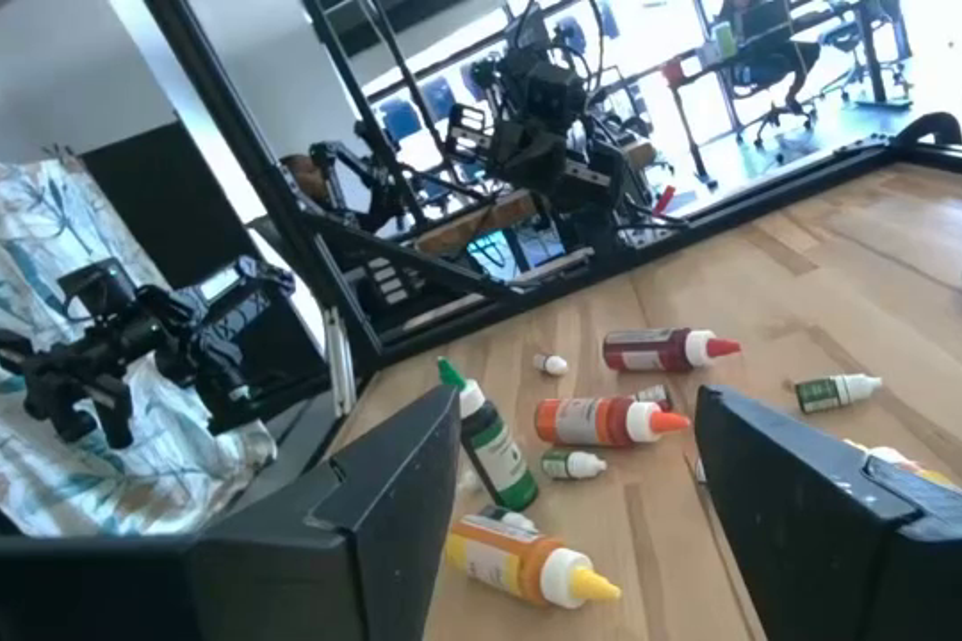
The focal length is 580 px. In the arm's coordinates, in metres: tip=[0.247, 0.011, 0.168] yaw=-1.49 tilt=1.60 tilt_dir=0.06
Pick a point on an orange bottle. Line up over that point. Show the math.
Orange bottle: at (576, 421)
Where the gripper would land: below the picture
Error right in the picture ≈ -0.047 m
Error up in the picture ≈ 0.278 m
Picture right, in the arm's axes = (cos(yaw), sin(yaw)) = (cos(-1.49), sin(-1.49)) = (0.081, -0.997)
Picture up, in the arm's axes = (-sin(yaw), cos(yaw)) = (0.997, 0.081)
Move = error right × picture right + error up × picture up = -0.047 × (0.081, -0.997) + 0.278 × (0.997, 0.081) = (0.273, 0.069) m
Goal = tip + move = (0.247, 0.011) + (0.273, 0.069) = (0.520, 0.080) m
Distance to move = √(0.273² + 0.069²) = 0.282 m
Already lined up (within 0.02 m)? 0.282 ≥ 0.02, so no
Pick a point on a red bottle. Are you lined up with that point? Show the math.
Red bottle: at (642, 349)
Where the gripper would land: below the picture
Error right in the picture ≈ 0.017 m
Error up in the picture ≈ 0.350 m
Picture right, in the arm's axes = (cos(yaw), sin(yaw)) = (cos(-1.49), sin(-1.49)) = (0.081, -0.997)
Picture up, in the arm's axes = (-sin(yaw), cos(yaw)) = (0.997, 0.081)
Move = error right × picture right + error up × picture up = 0.017 × (0.081, -0.997) + 0.350 × (0.997, 0.081) = (0.350, 0.011) m
Goal = tip + move = (0.247, 0.011) + (0.350, 0.011) = (0.597, 0.022) m
Distance to move = √(0.350² + 0.011²) = 0.350 m
Lined up (within 0.02 m)? 0.350 ≥ 0.02, so no
